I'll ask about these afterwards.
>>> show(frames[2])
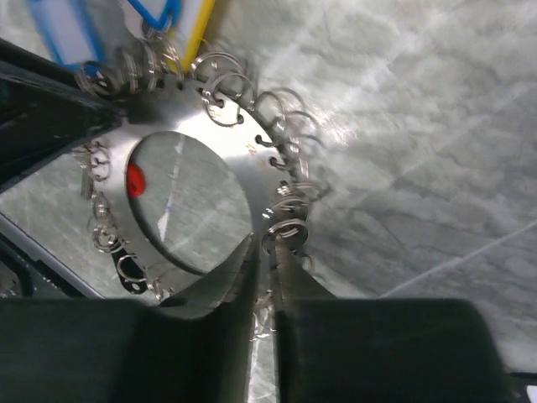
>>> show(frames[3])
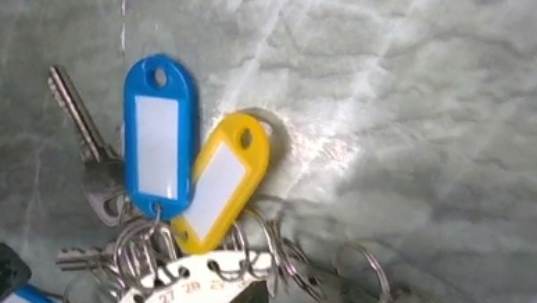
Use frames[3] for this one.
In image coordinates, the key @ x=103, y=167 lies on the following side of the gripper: left.
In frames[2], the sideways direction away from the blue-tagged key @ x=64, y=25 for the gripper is right.
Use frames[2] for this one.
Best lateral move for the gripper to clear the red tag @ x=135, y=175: right.
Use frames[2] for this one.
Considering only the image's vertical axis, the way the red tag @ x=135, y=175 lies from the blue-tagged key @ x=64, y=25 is down.
